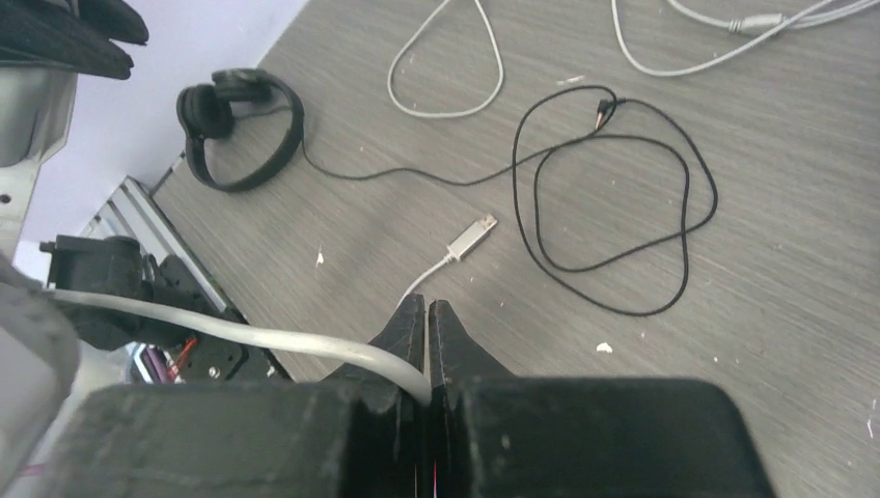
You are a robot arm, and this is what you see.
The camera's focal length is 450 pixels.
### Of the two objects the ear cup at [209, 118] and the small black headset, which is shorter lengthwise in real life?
the ear cup

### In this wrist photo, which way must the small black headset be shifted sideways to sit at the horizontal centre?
right

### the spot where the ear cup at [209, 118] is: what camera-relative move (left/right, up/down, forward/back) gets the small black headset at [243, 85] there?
left 0.052 m / down 0.034 m / forward 0.020 m

